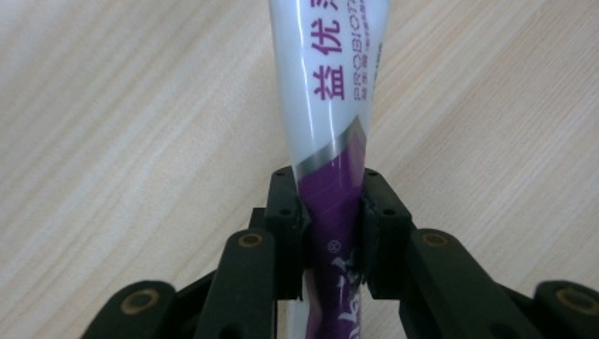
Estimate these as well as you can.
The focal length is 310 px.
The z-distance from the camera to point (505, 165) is 14.1 cm.
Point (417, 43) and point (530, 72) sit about 5.5 cm from each other.
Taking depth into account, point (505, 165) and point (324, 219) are 10.9 cm apart.
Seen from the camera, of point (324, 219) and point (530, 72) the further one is point (530, 72).
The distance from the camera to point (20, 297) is 12.9 cm.
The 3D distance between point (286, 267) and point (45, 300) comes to 12.2 cm.
